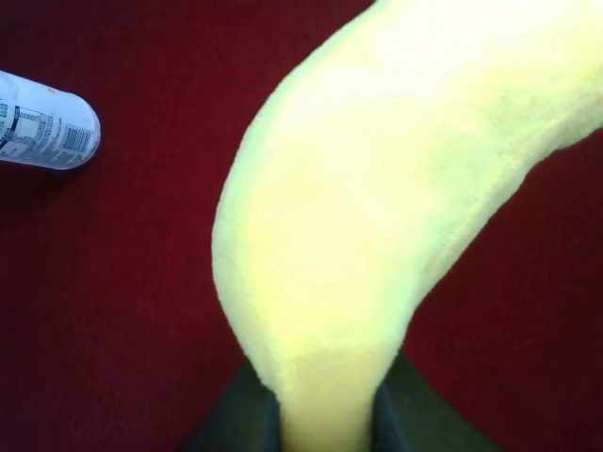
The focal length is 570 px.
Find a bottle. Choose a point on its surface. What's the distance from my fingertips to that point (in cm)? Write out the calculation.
Where the fingertips would meet: pixel (321, 360), depth ≈ 12.0 cm
Bottle: pixel (47, 121), depth ≈ 32.2 cm
Forward = object depth - fingertip depth = 32.2 - 12.0 = 20.2 cm
Right of the fingertips ≈ -14.6 cm
Down from the fingertips ≈ -8.6 cm
Total distance = √(forward² + right² + down²) = √(20.2² + (-14.6)² + (-8.6)²) = 26.4 cm
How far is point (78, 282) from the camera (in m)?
0.38
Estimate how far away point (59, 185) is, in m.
0.38
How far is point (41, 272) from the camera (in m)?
0.39
